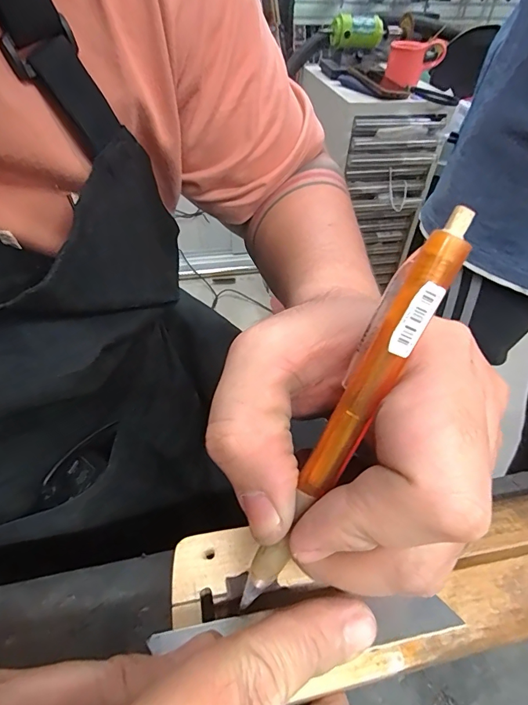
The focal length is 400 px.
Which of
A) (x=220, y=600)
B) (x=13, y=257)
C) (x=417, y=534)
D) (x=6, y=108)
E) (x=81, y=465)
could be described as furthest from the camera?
(x=81, y=465)

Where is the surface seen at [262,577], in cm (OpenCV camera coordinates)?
(0.0, 7.2, 12.9)

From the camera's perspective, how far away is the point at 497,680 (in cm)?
15.2

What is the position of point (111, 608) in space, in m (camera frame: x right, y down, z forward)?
(-0.061, 0.103, 0.162)

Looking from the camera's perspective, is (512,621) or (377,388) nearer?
(377,388)

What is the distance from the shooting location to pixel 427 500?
0.091 meters

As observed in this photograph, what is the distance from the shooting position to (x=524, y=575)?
0.511ft

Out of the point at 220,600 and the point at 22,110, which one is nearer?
the point at 220,600

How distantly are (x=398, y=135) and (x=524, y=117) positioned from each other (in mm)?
716

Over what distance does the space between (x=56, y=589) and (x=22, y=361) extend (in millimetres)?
118

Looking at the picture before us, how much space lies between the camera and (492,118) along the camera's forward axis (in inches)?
14.55

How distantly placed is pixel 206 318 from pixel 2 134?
31.5cm

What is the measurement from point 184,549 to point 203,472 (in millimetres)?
260

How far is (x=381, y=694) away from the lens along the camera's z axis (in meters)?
0.148

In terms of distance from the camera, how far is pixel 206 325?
47.8 centimetres

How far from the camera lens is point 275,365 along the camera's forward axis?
0.130m

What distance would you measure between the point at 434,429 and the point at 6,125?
211 mm

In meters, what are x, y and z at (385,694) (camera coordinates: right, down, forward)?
(0.045, 0.125, 0.148)

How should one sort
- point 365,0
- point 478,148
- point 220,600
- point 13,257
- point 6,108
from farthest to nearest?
point 365,0 > point 478,148 > point 13,257 > point 6,108 > point 220,600

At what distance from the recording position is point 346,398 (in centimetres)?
11.7

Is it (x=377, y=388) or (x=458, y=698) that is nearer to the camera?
(x=377, y=388)

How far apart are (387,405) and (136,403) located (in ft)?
0.916

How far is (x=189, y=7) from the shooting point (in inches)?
8.22
